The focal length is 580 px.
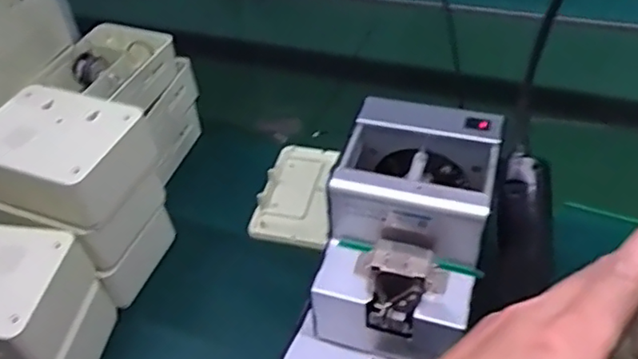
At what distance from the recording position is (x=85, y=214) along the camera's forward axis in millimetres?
467

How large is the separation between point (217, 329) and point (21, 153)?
280mm

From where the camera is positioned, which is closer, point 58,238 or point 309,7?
point 58,238

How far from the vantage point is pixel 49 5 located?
1.892ft

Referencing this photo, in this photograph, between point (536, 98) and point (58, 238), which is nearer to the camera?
point (58, 238)

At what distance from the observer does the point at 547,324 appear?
0.25 m

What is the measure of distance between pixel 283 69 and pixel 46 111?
376mm

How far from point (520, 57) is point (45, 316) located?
2.610 feet

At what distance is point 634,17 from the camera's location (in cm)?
91.0

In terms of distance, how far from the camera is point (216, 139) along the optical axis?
0.74m

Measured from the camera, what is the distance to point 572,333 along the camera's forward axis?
24.7 cm

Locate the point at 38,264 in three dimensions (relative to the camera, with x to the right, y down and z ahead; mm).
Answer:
(-225, 68, 451)

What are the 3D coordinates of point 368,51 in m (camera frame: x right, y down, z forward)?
(0.080, -0.209, 0.942)

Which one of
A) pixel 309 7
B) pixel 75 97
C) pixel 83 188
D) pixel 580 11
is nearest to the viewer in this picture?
pixel 83 188

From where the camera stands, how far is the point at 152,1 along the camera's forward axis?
1047 mm

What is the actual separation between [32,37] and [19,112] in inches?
4.10

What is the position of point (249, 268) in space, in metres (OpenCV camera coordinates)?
(-0.081, 0.102, 0.663)

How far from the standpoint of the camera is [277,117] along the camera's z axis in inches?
31.00

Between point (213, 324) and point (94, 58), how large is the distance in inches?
12.70

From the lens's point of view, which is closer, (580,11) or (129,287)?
(129,287)

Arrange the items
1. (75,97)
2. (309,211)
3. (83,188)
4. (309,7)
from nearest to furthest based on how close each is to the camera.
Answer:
1. (83,188)
2. (75,97)
3. (309,211)
4. (309,7)

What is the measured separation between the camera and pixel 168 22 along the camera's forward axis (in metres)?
1.05

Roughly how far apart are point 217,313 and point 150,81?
265 mm
